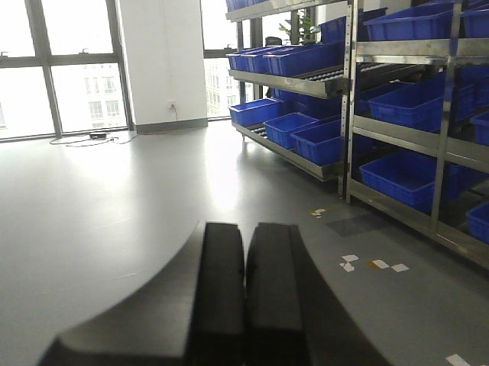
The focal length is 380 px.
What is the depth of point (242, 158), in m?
3.261
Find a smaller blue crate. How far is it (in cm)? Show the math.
Pixel: (258, 110)
Edge pixels: (232, 118), (283, 105)
Apparent size = sqrt((283 - 232)^2 + (118 - 105)^2) = 53 px
Real size ≈ 50.7 cm
Depth = focal length * real size / apparent size = 380 * 50.7 / 53 = 363.5 cm
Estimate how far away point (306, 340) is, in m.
0.069
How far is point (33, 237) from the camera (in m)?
2.083
